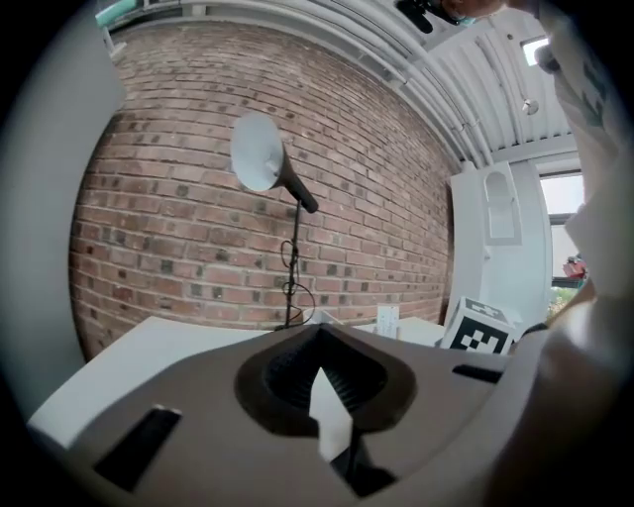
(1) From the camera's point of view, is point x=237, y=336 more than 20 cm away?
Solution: Yep
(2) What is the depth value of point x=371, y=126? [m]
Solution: 0.679 m
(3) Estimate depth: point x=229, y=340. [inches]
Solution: 13.4 in
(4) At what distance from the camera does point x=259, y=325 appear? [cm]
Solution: 44.8 cm
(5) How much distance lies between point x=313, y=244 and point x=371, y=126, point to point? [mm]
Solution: 779 mm
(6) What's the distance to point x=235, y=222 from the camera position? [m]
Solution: 0.419 m
